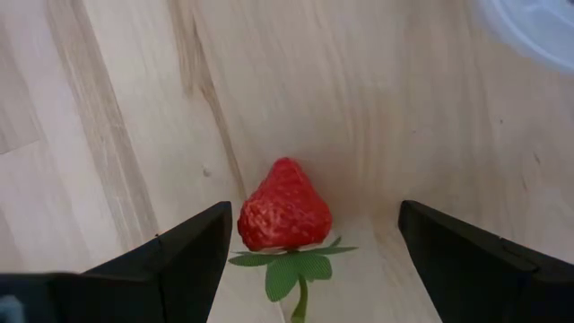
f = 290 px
Is the red strawberry leftward or rightward of the gripper?
left

